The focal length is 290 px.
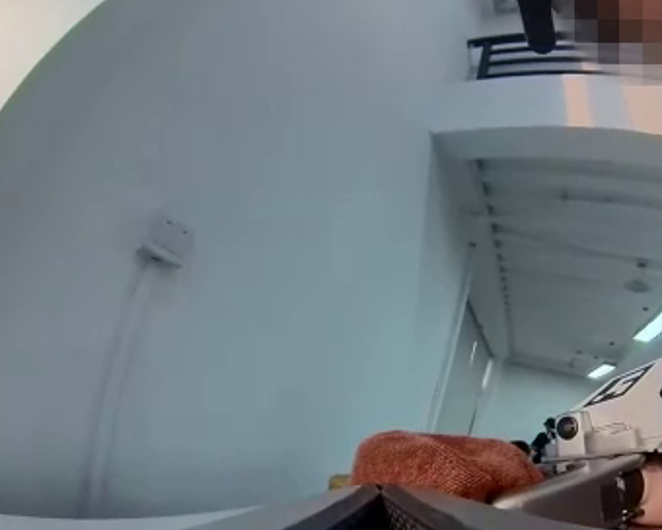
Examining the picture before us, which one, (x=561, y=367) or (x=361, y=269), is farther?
(x=561, y=367)

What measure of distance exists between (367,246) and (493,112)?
0.974 meters

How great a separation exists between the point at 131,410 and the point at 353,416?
815 mm

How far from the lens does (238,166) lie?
26.64 inches

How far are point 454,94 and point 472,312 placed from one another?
2.463 m

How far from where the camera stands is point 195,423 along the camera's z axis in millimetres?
571

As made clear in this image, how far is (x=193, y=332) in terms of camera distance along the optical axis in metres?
0.594

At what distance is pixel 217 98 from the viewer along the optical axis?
24.59 inches

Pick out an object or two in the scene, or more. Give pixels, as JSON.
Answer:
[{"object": "cloth", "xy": [425, 464]}]

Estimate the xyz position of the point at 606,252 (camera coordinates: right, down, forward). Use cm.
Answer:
(212.3, -23.4, 176.4)

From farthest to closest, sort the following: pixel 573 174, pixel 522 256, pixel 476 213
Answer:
pixel 522 256
pixel 476 213
pixel 573 174

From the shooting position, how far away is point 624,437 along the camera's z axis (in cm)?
10.5

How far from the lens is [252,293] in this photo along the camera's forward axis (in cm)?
71.0

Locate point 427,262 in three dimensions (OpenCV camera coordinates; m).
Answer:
(0.514, -0.028, 1.547)

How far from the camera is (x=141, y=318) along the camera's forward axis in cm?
51.3

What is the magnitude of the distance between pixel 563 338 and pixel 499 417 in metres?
1.563

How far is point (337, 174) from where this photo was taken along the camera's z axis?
94.2 cm

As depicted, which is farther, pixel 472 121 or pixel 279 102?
pixel 472 121
